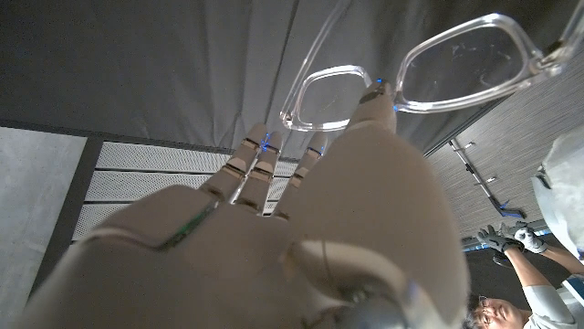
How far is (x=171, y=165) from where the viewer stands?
1.361 m

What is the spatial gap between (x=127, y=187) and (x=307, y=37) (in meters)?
1.344

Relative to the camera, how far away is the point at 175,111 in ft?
1.976

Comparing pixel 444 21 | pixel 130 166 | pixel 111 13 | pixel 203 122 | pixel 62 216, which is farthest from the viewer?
pixel 130 166

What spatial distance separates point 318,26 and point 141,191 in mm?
1340

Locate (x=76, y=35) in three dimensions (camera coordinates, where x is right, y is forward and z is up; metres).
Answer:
(-0.447, 0.413, 0.257)

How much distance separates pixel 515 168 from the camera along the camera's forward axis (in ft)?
4.584

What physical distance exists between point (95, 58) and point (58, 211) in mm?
1056

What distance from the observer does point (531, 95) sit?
126.4 cm

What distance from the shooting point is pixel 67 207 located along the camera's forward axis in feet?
3.518

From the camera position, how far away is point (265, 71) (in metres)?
0.524

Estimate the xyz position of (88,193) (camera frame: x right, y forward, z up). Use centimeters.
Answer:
(-116.2, 113.5, -11.1)

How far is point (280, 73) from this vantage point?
534 mm

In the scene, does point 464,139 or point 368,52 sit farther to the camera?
point 464,139

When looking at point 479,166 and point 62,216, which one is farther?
point 479,166

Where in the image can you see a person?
(497, 306)

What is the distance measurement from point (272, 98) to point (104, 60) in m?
0.391

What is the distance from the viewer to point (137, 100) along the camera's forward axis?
1.820ft
